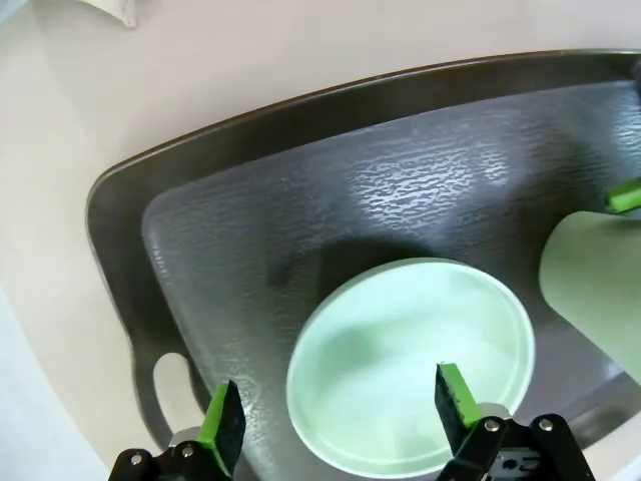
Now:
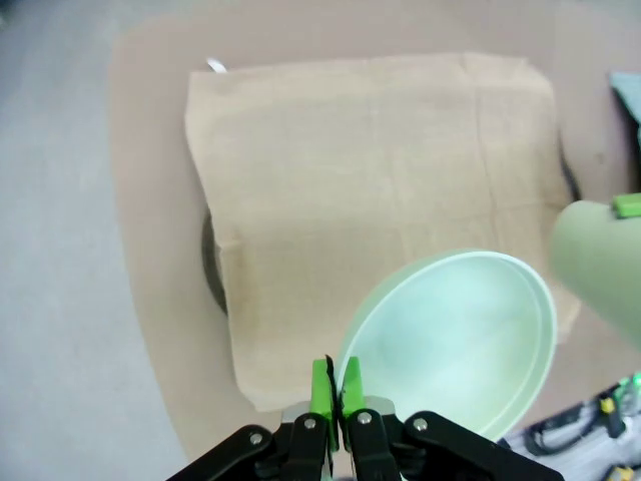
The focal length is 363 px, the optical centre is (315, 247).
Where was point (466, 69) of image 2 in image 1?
[573, 20]
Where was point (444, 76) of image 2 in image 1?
[548, 32]
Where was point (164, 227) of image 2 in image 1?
[109, 356]
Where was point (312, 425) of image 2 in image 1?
on the gripper
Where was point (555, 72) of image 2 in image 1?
out of view
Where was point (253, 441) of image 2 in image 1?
on the gripper
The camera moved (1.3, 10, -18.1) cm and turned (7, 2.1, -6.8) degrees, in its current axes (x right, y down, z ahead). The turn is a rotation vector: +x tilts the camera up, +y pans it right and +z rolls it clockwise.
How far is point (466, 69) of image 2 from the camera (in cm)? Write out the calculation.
Match in image 1: (573, 20)
Lens distortion: too large to triangulate
Depth by eye: about 38.4 cm
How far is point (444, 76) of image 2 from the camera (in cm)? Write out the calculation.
Match in image 1: (548, 32)
Lens distortion: too large to triangulate
Depth by eye: about 38.2 cm
